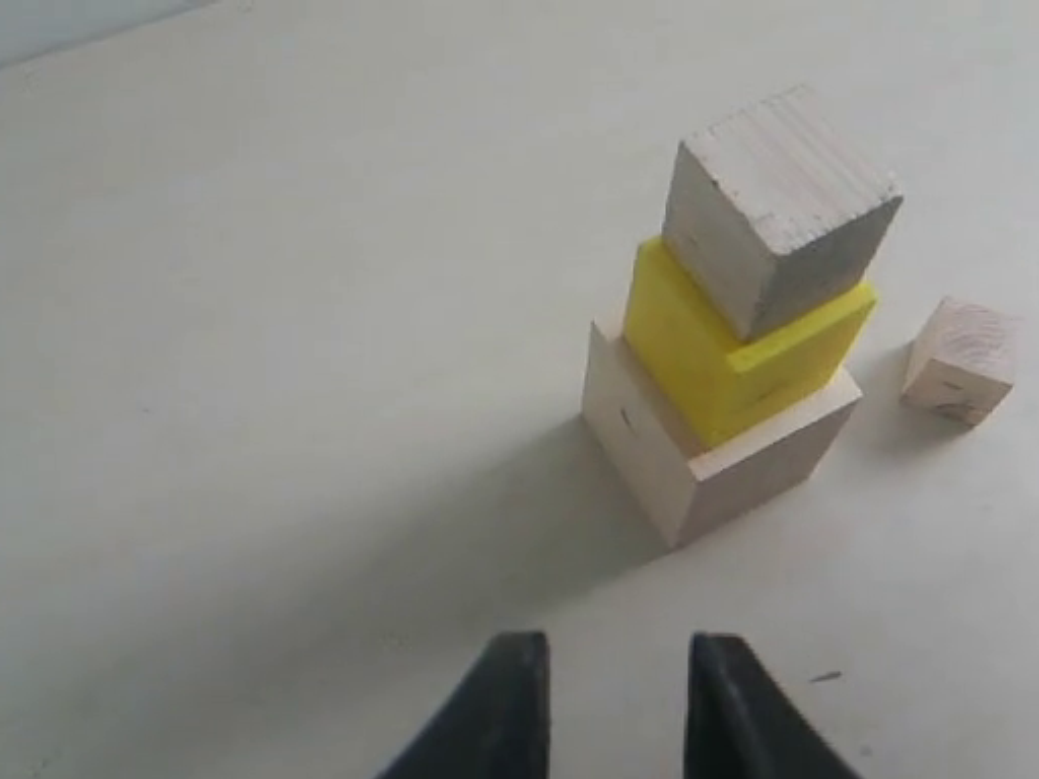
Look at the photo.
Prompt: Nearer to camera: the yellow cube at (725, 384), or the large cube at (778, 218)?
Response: The large cube, I think.

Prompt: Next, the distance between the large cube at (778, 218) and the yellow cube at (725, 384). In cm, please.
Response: ~6.5 centimetres

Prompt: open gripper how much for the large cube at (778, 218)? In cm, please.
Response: Close to 6.2 centimetres.

